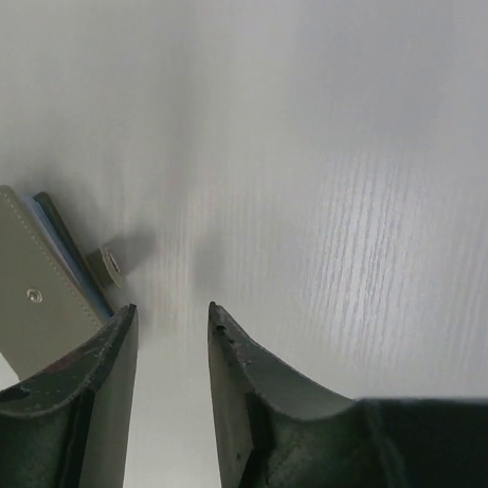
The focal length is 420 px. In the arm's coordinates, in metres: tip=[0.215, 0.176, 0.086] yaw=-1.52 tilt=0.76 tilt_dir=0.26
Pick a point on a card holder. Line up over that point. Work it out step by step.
Card holder: pixel (0, 258)
Going straight down, the gripper lands at: (201, 278)
Offset right in the image: about -0.101 m
Offset up in the image: about 0.010 m
Image right, in the arm's axes = (cos(yaw), sin(yaw)) = (cos(-1.52), sin(-1.52)) = (0.051, -0.999)
Image up, in the arm's axes = (-sin(yaw), cos(yaw)) = (0.999, 0.051)
Move = offset right * image right + offset up * image up = -0.101 * (0.051, -0.999) + 0.010 * (0.999, 0.051) = (0.005, 0.101) m
Goal = tip + move = (0.215, 0.176) + (0.005, 0.101) = (0.220, 0.277) m
Length of the move = sqrt(0.005^2 + 0.101^2) = 0.101 m
Lined up already (within 0.02 m)? 0.101 >= 0.02, so no
